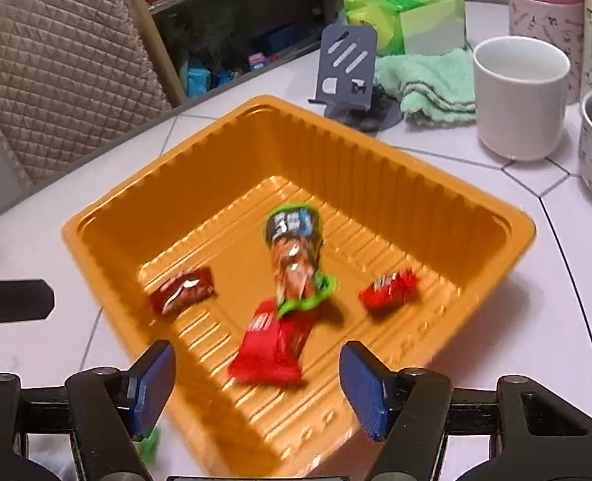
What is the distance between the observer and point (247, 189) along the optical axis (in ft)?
1.358

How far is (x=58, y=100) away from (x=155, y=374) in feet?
3.565

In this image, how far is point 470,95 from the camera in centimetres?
40.8

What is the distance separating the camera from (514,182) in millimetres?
353

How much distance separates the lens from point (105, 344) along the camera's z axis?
1.103 ft

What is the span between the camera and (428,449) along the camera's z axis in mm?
68

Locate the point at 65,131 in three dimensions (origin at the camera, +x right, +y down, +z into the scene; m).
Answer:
(-0.566, -0.273, 1.026)

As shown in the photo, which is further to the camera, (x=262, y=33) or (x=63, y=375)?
(x=262, y=33)

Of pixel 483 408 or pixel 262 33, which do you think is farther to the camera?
pixel 262 33

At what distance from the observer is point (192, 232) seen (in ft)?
1.296

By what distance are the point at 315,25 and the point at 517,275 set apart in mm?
1159

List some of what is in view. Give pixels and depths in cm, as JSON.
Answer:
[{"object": "orange tray", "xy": [463, 195], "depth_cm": 26.4}]

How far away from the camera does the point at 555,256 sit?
296 mm

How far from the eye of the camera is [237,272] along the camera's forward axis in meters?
0.355

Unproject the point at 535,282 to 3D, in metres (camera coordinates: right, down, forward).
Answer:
(0.164, 0.029, 0.287)

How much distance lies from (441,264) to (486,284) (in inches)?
3.22

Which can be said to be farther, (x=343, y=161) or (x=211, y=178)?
(x=211, y=178)
